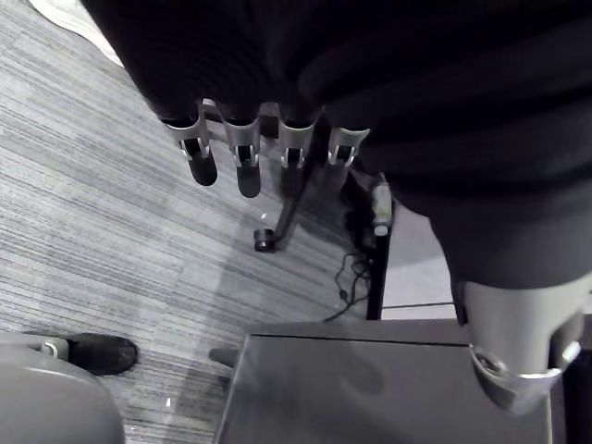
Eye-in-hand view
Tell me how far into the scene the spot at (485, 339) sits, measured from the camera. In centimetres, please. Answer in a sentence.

The spot at (485, 339) is at a depth of 7.4 cm.

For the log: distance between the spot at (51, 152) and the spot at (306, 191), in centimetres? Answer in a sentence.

The distance from the spot at (51, 152) to the spot at (306, 191) is 57.4 cm.

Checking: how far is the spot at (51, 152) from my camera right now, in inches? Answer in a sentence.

The spot at (51, 152) lies at roughly 21.4 in from the camera.

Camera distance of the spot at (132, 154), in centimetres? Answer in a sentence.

Along the camera's viewing axis, the spot at (132, 154) is 61.6 cm out.

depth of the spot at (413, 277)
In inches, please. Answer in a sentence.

The spot at (413, 277) sits 30.2 in from the camera.

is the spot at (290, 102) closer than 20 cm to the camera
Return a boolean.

True

